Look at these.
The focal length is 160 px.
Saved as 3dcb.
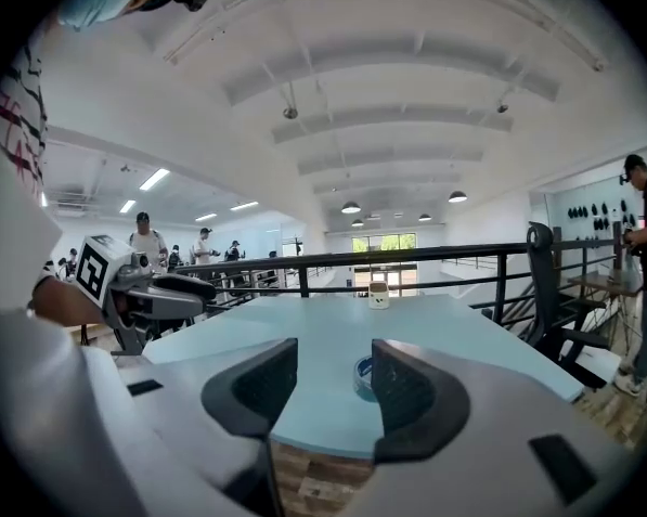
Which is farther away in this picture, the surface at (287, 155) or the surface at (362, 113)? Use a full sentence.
Out of the surface at (287, 155) and the surface at (362, 113), the one further from the camera is the surface at (287, 155).
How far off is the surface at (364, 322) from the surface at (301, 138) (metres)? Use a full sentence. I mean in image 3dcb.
Measured in 3D, the distance from the surface at (301, 138) to the surface at (364, 322) is 4.41 m.
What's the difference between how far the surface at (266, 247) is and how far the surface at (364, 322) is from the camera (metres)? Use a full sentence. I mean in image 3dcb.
The camera's distance to the surface at (266, 247) is greater than its distance to the surface at (364, 322) by 5.56 m.
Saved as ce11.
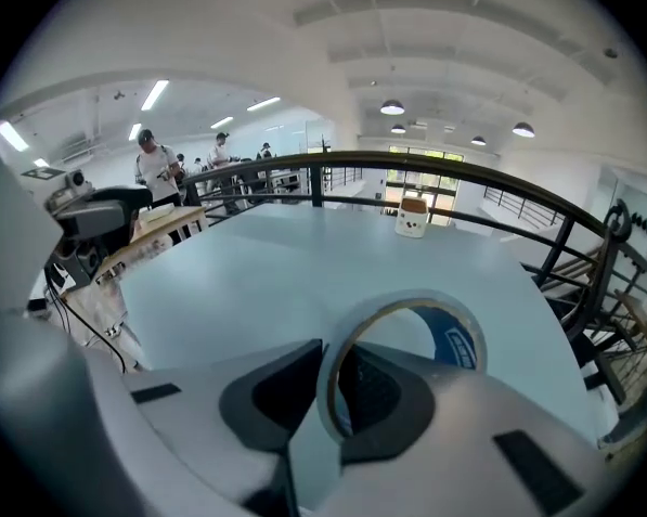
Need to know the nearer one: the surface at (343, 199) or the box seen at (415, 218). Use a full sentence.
Between the surface at (343, 199) and the box seen at (415, 218), the one more in the foreground is the box seen at (415, 218).
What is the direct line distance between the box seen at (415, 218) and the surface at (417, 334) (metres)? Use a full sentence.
A straight line from the box seen at (415, 218) to the surface at (417, 334) would be 0.38 m long.
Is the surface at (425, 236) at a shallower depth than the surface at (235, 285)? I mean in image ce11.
no
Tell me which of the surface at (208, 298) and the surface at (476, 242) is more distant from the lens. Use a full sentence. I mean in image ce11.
Looking at the surface at (208, 298) and the surface at (476, 242), the one further back is the surface at (476, 242).
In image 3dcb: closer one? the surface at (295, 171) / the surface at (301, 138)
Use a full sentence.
When the surface at (295, 171) and the surface at (301, 138) are compared by distance to the camera, the closer is the surface at (301, 138).
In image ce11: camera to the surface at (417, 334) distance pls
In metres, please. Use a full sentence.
Looking through the camera, the surface at (417, 334) is about 0.23 m away.
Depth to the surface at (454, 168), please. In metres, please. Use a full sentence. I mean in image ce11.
Measured from the camera, the surface at (454, 168) is 0.52 m away.
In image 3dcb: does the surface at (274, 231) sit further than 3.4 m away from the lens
yes
